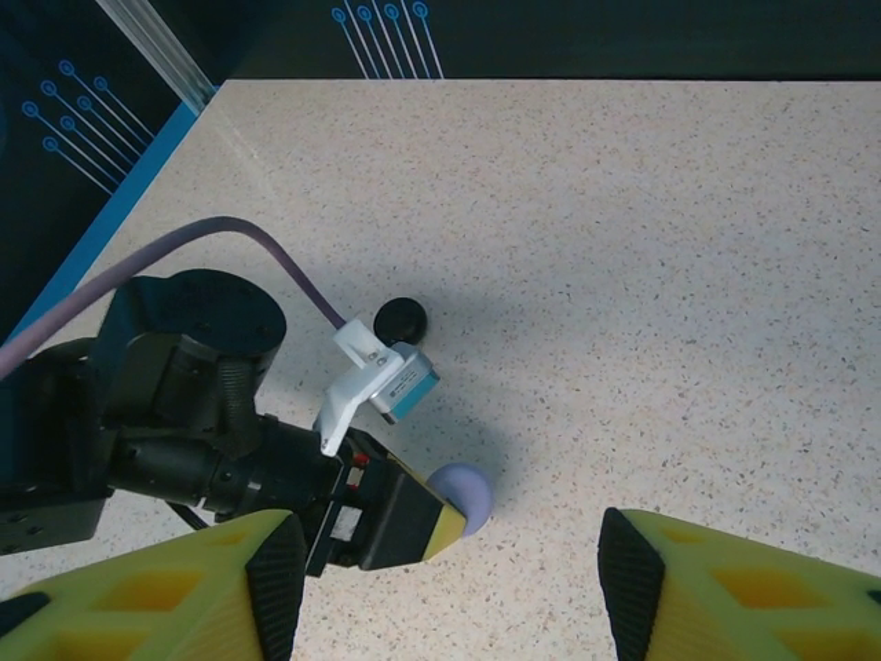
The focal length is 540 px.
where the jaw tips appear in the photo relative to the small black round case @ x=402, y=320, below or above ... below
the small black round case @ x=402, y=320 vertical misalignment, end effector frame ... 12.5 cm down
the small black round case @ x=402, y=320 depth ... 47.5 cm
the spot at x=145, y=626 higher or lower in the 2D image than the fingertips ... lower
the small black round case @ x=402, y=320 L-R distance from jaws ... 3.8 cm to the left
